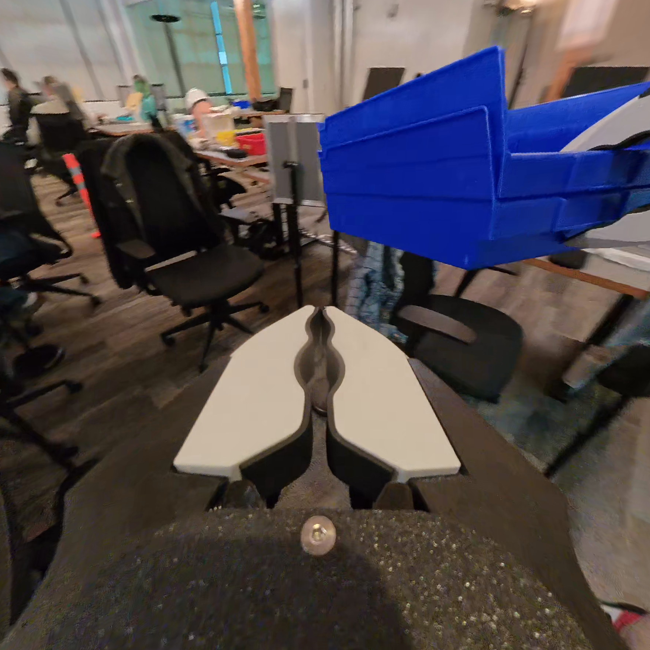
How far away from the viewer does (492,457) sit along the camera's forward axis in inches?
2.60

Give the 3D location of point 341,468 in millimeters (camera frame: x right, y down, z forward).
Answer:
(4, 35, 72)

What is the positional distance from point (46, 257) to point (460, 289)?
2.442m

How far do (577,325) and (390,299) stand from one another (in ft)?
5.796

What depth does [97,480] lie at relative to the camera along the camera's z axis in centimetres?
5.9

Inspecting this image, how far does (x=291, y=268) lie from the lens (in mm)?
2552

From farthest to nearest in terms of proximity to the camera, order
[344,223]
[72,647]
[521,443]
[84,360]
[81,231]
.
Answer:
[81,231] → [84,360] → [521,443] → [344,223] → [72,647]

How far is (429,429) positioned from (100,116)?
580.3 centimetres

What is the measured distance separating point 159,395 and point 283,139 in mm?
1345

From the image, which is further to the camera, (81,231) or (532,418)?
(81,231)

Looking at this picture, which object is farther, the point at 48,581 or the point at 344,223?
the point at 344,223

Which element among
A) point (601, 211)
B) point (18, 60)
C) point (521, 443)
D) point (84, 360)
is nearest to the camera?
point (601, 211)

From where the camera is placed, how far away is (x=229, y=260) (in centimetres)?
164.3

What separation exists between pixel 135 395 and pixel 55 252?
1.161 metres

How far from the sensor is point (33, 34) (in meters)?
4.927

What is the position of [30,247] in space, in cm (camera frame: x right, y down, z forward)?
(-176.2, -46.4, 177.5)

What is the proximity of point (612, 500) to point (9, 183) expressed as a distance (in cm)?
339.2

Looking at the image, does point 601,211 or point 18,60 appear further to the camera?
point 18,60

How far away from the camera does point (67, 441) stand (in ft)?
4.261

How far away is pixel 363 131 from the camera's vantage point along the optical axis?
0.291m

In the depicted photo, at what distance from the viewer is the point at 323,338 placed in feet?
0.392

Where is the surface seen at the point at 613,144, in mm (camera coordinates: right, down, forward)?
(200, -125, 210)

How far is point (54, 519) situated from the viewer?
3.586ft
